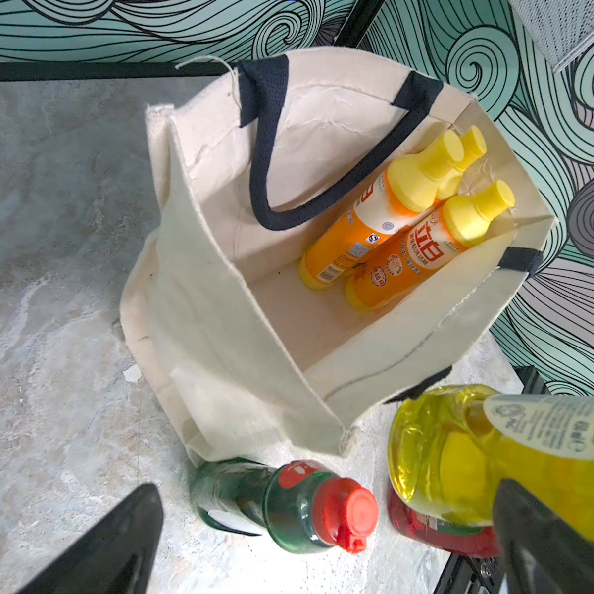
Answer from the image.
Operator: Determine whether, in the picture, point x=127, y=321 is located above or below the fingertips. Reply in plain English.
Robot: Point x=127, y=321 appears above the fingertips in the picture.
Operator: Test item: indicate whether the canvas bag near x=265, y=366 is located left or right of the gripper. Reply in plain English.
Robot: The answer is left.
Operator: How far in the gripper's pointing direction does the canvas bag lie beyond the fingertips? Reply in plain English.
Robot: Approximately 5.9 cm.
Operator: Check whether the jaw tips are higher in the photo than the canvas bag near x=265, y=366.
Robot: No.
